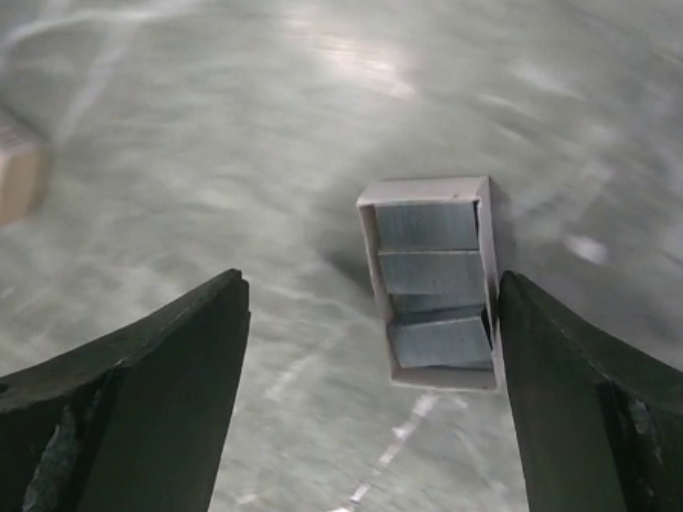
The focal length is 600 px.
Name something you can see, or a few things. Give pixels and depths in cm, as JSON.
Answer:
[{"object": "small open white tray", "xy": [427, 300], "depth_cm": 16.1}]

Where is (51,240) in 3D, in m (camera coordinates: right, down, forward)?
(-0.100, -0.006, 0.217)

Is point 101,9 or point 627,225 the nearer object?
point 627,225

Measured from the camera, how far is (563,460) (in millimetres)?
91

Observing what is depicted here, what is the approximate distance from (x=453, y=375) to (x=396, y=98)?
3.05 inches

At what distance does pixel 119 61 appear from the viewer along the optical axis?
0.17 m

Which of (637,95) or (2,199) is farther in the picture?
(2,199)

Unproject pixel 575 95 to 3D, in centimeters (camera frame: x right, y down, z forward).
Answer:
(5.2, -3.5, 12.7)

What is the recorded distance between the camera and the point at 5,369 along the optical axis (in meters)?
0.26

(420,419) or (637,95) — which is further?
(420,419)

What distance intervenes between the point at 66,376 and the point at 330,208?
9.1cm

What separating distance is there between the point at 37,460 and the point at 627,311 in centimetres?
12.8

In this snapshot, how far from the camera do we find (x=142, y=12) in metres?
0.16

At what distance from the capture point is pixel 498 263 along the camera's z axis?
0.15 metres

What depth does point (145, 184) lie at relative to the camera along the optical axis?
188 mm

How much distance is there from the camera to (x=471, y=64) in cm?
13.3

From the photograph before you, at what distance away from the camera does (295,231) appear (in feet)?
0.57

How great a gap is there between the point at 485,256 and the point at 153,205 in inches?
4.12
